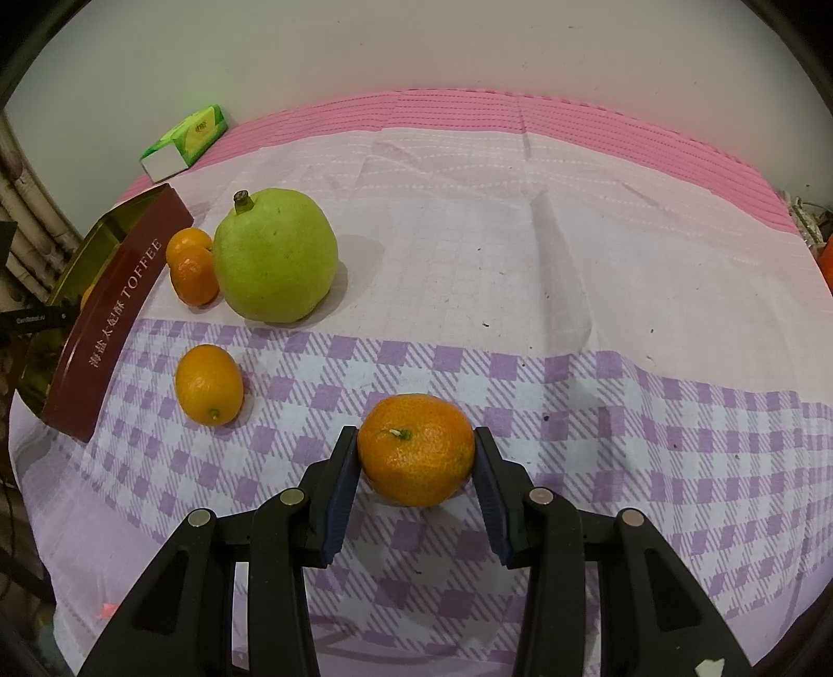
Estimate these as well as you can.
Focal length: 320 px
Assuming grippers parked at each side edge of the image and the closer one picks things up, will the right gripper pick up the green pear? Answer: no
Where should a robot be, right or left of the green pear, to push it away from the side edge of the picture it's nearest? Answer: left
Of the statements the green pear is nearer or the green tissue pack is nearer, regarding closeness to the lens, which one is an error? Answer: the green tissue pack is nearer
